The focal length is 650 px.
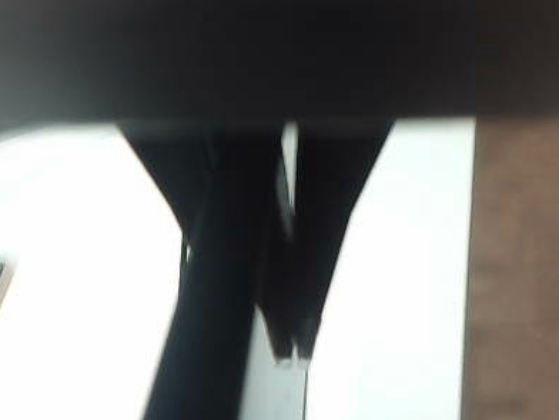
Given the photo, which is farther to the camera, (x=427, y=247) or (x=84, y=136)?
(x=84, y=136)

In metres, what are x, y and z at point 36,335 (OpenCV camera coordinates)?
(-0.132, 0.068, 0.357)

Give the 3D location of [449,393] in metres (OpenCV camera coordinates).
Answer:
(0.076, 0.081, 0.281)

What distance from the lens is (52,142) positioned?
44.6 cm

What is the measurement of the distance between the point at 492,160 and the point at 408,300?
1.035 m

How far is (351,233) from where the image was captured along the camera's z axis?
0.343 metres

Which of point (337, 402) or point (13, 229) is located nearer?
point (337, 402)

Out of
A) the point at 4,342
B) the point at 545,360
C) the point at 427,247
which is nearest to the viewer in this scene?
the point at 427,247

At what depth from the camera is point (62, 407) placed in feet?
1.073

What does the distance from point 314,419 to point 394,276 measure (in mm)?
81

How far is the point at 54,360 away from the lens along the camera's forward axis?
0.345 meters

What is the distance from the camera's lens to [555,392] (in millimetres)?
996

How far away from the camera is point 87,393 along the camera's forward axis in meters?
0.328

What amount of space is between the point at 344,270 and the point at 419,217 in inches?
1.93

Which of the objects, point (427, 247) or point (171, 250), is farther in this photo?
point (171, 250)

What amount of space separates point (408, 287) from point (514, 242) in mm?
919

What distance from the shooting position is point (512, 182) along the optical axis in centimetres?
123.1

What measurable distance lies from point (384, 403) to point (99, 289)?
6.79 inches

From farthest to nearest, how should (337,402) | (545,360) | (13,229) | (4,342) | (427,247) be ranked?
(545,360), (13,229), (4,342), (427,247), (337,402)

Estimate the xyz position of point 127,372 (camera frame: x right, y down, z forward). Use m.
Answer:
(-0.077, 0.082, 0.329)

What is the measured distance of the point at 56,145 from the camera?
1.454ft

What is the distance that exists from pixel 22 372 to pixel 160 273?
0.087 m

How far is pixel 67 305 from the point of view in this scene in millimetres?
364
